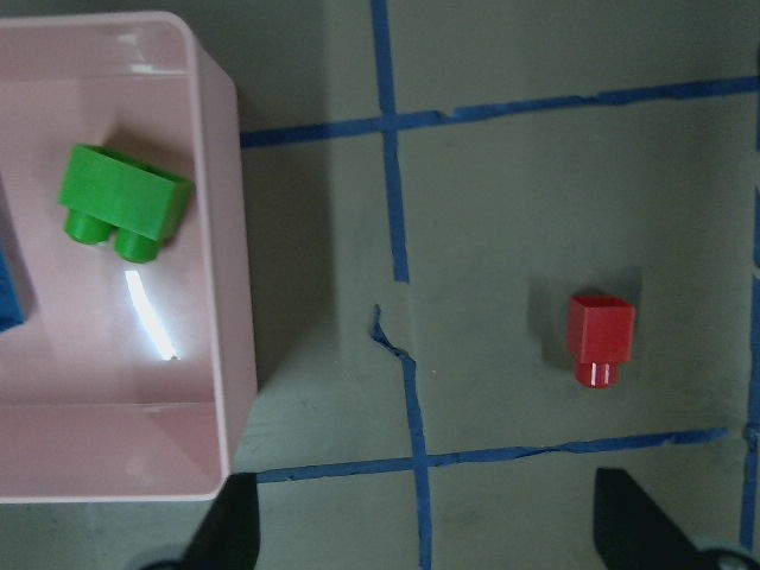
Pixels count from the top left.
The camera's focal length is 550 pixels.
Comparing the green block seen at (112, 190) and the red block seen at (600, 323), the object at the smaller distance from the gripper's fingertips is the red block.
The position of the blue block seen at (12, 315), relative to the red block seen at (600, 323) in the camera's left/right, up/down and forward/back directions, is 37.3 cm left, 0.4 cm up and 2.4 cm forward.
